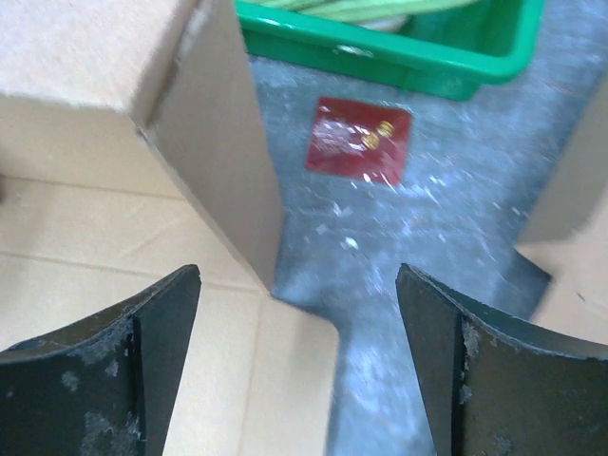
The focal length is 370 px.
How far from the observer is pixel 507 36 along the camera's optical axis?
0.742ft

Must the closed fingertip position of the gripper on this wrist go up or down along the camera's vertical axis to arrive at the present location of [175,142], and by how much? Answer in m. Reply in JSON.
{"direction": "up", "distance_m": 0.040}

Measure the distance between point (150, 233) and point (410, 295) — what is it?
20.9 cm

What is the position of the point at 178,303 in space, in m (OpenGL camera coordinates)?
(-0.042, -0.025, -0.126)

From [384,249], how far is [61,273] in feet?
0.781

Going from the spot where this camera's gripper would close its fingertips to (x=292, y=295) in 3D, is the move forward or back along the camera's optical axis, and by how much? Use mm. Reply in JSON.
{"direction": "forward", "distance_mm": 112}

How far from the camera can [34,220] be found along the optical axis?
0.284 m

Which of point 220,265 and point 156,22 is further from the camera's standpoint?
point 220,265

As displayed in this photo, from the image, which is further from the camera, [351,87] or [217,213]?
[351,87]

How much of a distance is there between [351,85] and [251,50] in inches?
3.21

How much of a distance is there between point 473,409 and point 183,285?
0.318ft

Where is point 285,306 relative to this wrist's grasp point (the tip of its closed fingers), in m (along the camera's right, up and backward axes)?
(-0.009, -0.036, -0.110)

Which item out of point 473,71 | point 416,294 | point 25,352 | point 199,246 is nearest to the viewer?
point 25,352

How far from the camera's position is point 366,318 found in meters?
0.255

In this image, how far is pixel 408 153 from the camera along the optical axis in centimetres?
27.1

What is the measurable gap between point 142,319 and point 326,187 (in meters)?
0.192

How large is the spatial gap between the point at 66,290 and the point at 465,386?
279 mm

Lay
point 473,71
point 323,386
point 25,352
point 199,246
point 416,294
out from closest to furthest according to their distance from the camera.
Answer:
point 25,352 < point 416,294 < point 473,71 < point 323,386 < point 199,246

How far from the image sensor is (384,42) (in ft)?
0.717

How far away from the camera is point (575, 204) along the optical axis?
0.658 ft

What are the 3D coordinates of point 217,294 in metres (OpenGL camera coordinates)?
(-0.061, -0.047, -0.264)

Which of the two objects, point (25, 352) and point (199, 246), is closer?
point (25, 352)

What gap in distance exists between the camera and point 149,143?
86 millimetres

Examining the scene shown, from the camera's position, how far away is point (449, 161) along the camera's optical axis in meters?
0.268

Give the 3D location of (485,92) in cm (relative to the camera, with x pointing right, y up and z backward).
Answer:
(13.7, 10.1, -27.4)

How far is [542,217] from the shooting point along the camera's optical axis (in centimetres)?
22.5

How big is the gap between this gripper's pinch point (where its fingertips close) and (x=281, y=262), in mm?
117
